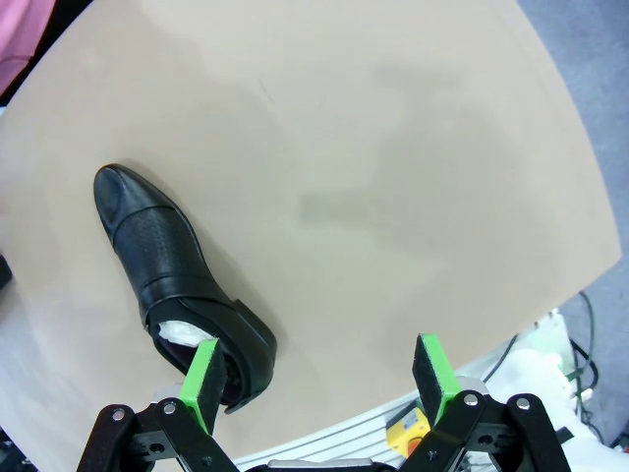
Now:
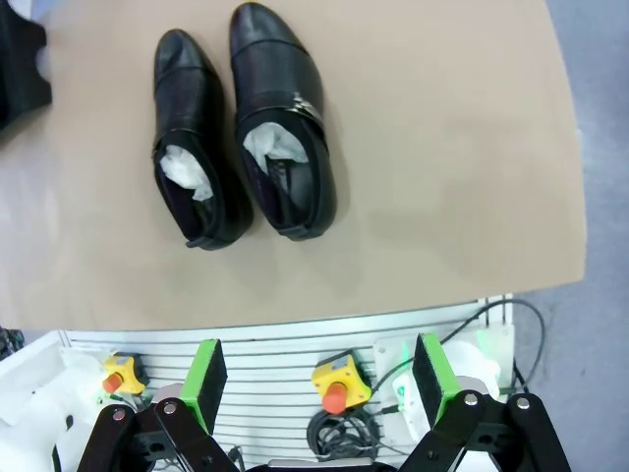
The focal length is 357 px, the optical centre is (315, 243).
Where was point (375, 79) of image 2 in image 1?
[351, 145]
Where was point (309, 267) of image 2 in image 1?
[354, 365]
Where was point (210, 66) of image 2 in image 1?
[161, 198]
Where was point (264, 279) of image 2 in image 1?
[312, 390]
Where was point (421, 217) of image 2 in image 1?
[451, 274]
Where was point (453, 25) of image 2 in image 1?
[413, 47]
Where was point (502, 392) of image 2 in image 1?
[571, 378]
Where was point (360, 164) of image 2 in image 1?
[369, 246]
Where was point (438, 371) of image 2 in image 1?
on the gripper
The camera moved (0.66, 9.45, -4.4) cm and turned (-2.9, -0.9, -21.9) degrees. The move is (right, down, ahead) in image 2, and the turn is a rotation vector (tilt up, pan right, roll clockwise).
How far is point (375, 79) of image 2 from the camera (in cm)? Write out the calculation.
In image 1: (351, 145)
Lens distortion: too large to triangulate
Estimated depth: about 36.0 cm
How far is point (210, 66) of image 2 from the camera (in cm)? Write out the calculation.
In image 1: (161, 198)
Lens distortion: too large to triangulate
Estimated depth: about 37.1 cm
